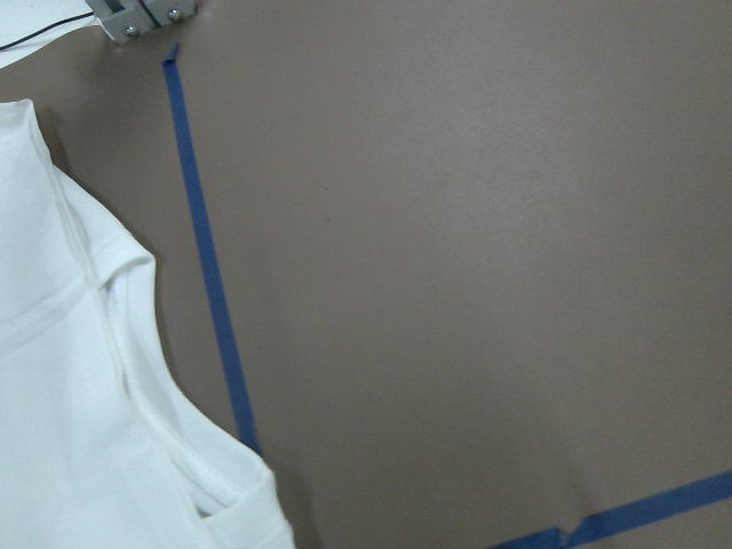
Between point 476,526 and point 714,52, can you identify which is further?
point 714,52

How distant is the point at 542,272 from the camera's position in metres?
0.271

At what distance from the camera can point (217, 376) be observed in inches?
11.15

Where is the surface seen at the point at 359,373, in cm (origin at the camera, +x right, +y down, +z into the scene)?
(-0.4, 5.1, 27.0)

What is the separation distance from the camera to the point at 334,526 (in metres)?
0.247

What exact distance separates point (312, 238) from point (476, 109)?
12.3 centimetres

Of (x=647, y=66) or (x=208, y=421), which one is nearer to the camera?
(x=208, y=421)

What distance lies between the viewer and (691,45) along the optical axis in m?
0.301

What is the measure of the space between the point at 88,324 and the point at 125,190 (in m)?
0.088

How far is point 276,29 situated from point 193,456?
0.910 feet

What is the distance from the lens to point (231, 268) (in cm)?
30.4

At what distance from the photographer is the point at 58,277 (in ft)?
1.061

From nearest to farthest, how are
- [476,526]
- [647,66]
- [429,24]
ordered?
[476,526] → [647,66] → [429,24]

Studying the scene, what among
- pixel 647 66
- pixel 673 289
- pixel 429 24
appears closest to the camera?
pixel 673 289

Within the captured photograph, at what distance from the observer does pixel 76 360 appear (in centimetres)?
30.2

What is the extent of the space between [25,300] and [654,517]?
1.169 feet

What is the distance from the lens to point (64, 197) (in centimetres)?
34.3

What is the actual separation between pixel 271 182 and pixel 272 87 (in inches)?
2.79

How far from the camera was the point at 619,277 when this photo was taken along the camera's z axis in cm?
26.3

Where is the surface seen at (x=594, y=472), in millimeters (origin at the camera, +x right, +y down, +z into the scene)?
(101, 89, 234)

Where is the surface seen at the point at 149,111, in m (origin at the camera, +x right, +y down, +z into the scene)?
(-0.147, -0.109, 0.356)

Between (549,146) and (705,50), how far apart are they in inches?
4.15

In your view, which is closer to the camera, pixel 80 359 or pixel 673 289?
pixel 673 289
